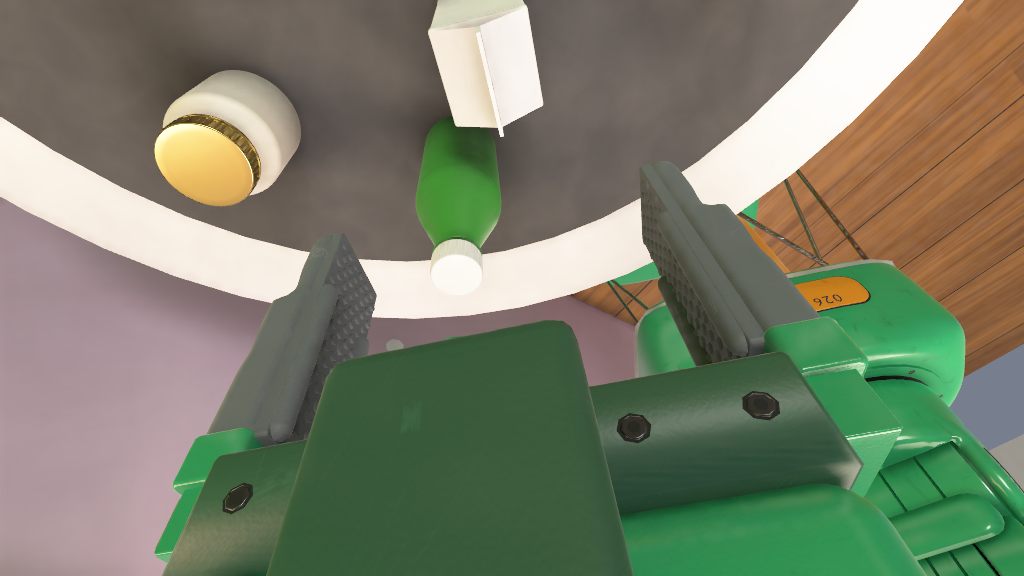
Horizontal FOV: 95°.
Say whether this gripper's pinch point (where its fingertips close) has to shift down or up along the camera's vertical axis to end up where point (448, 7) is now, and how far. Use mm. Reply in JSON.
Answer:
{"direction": "up", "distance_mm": 158}

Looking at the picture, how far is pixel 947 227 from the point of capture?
57.39 inches

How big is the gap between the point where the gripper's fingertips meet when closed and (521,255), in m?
0.33

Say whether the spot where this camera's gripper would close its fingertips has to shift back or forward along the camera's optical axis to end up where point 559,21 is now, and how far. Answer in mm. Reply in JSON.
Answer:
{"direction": "forward", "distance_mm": 188}

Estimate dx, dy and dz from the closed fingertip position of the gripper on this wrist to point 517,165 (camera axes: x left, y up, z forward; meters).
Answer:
(-0.010, 0.090, 0.257)

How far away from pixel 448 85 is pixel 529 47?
50 millimetres

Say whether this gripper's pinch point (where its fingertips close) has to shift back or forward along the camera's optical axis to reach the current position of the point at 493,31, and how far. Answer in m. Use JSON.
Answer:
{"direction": "forward", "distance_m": 0.085}

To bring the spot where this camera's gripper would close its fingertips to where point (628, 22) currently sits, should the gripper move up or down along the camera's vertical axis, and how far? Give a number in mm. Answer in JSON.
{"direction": "up", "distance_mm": 179}

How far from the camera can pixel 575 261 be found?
0.49m

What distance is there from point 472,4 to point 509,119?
0.08 metres

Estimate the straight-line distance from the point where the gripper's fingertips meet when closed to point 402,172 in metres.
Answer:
0.28

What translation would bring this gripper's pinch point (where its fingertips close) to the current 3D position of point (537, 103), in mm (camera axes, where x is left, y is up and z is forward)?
(-20, 92, 122)

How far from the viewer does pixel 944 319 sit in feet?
1.49

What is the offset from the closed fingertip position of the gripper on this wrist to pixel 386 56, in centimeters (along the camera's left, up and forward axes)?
(8.9, 15.5, 19.4)

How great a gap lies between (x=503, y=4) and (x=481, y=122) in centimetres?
6.5

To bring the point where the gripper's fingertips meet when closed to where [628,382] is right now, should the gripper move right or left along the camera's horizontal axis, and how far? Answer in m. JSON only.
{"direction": "right", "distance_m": 0.023}

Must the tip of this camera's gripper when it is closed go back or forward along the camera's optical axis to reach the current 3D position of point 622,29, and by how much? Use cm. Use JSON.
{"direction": "forward", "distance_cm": 19.4}

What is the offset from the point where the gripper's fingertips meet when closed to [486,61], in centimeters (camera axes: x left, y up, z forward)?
(0.8, 9.5, 7.7)

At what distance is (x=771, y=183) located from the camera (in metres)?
0.46

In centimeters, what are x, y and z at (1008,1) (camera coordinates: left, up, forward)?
(-111.6, 64.4, 106.0)
